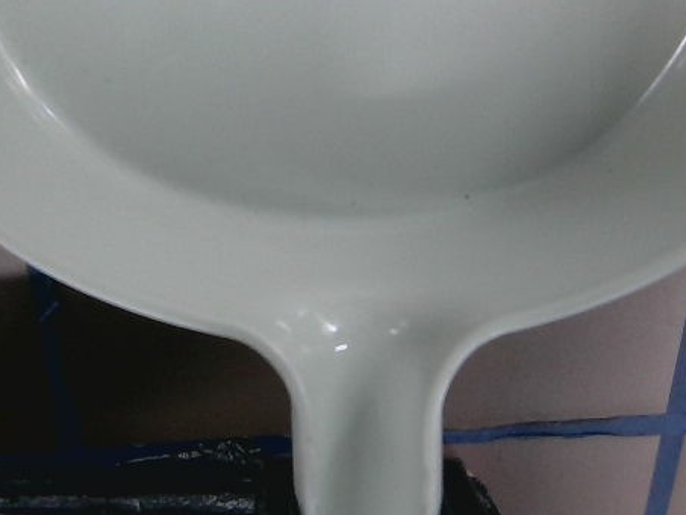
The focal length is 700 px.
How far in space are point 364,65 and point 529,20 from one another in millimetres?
47

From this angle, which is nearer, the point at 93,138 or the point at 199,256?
the point at 199,256

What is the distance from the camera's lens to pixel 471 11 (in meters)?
0.196

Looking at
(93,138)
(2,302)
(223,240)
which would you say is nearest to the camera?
(223,240)

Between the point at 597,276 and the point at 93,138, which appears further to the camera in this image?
the point at 93,138

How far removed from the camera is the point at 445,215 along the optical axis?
0.643 ft

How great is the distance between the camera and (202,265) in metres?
0.154

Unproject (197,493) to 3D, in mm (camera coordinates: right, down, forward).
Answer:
(-51, 82, 245)

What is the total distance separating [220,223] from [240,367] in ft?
0.327

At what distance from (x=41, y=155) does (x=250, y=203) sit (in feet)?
0.183

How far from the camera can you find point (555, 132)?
0.198 m

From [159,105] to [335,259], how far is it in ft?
0.227

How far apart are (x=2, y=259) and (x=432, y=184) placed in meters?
0.148

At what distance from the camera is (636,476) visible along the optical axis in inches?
11.62

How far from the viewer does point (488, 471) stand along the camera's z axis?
0.945 ft

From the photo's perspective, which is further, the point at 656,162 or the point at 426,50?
the point at 426,50

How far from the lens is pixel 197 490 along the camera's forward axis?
246 mm

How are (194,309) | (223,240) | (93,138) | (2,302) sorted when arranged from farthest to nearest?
(2,302) > (93,138) > (223,240) > (194,309)

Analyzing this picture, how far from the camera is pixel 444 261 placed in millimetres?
174

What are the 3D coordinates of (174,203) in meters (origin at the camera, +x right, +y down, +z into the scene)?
(-0.045, -0.014, 0.185)

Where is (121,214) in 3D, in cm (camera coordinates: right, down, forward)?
(-5.1, -1.0, 16.0)

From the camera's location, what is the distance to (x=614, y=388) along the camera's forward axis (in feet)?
0.919

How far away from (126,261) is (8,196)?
0.031 m
